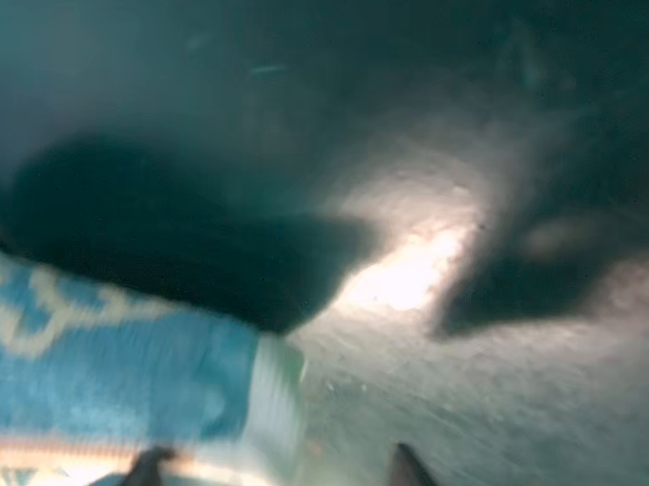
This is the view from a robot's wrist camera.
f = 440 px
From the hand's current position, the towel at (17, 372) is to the left.
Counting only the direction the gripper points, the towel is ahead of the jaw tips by 0.9 inches.
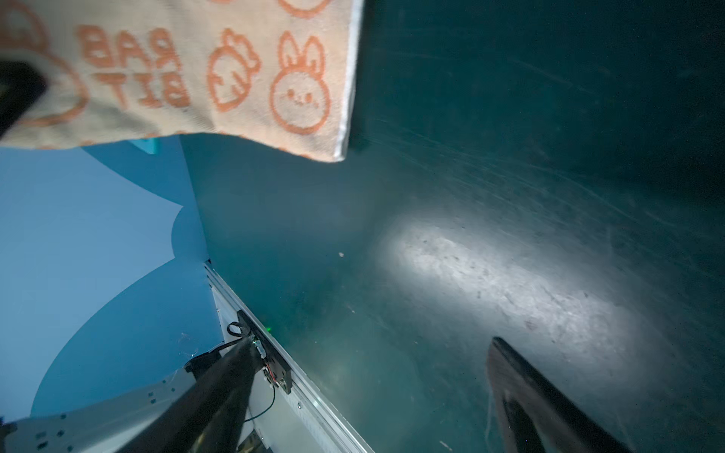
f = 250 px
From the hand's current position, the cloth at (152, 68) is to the left.
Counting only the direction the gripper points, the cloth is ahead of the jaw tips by 6.5 inches.
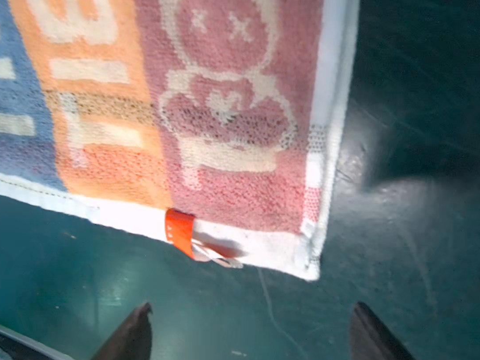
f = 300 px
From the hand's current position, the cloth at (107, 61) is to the left.
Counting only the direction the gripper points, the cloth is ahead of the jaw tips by 2.2 inches.
